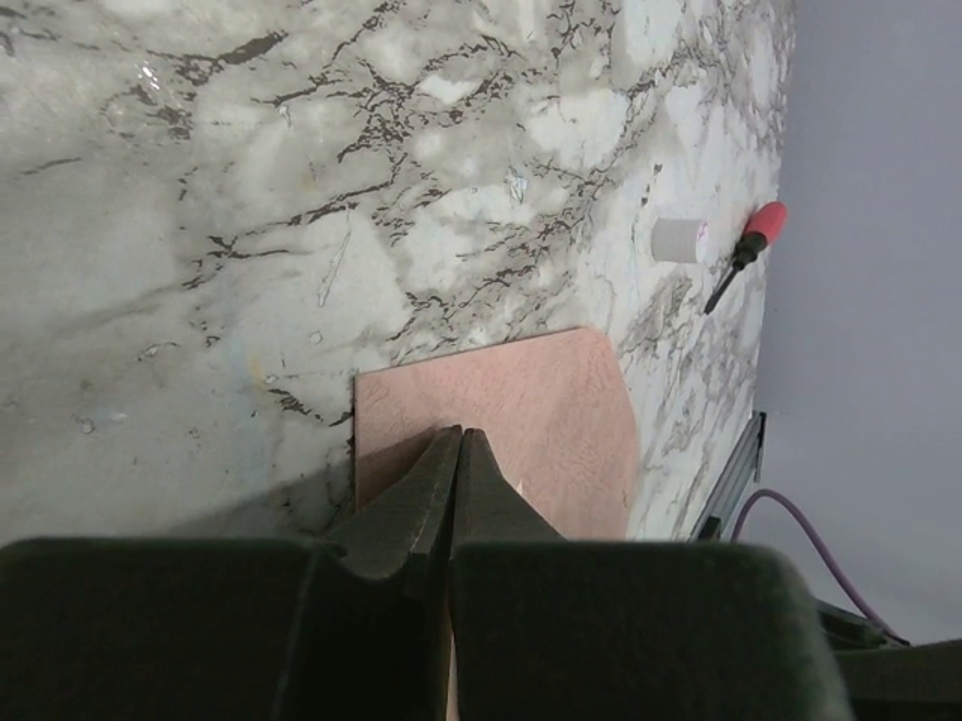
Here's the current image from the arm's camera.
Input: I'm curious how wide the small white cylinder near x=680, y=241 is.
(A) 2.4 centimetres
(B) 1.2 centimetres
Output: (A) 2.4 centimetres
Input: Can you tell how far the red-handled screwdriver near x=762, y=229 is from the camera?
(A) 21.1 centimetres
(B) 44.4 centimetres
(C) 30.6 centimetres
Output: (B) 44.4 centimetres
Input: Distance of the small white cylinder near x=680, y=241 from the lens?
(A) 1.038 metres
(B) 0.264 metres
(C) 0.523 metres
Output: (B) 0.264 metres
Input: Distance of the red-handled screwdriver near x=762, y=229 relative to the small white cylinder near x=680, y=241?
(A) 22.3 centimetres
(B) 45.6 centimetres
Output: (A) 22.3 centimetres
